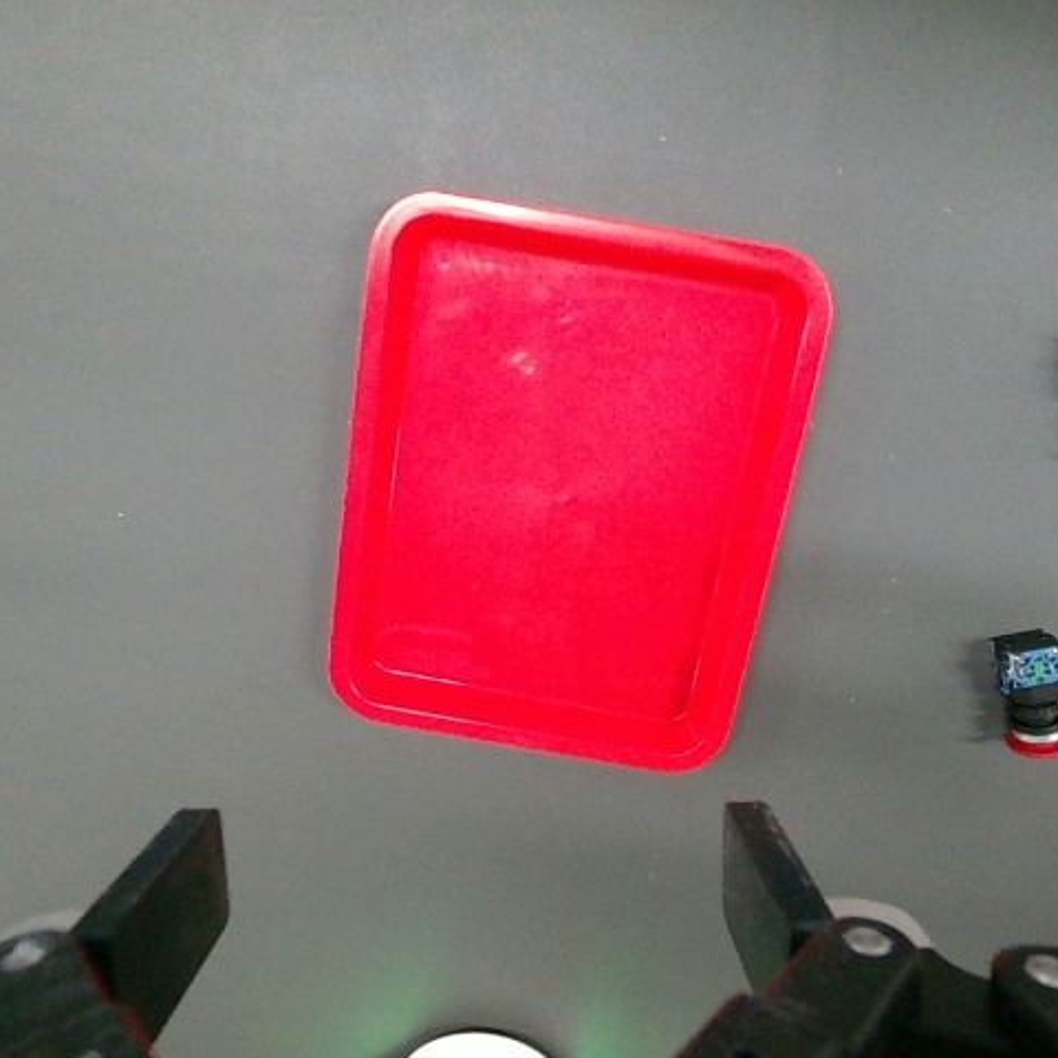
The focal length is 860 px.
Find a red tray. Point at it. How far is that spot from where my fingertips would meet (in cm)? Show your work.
Where the fingertips would meet: at (477, 861), depth ≈ 16.4 cm
Red tray: at (580, 406), depth ≈ 52.8 cm
Forward = object depth - fingertip depth = 52.8 - 16.4 = 36.4 cm
Right of the fingertips ≈ 4.1 cm
Down from the fingertips ≈ -14.4 cm
Total distance = √(forward² + right² + down²) = √(36.4² + 4.1² + (-14.4)²) = 39.4 cm
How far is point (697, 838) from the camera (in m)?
0.61
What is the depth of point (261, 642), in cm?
58.7
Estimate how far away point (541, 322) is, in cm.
51.6
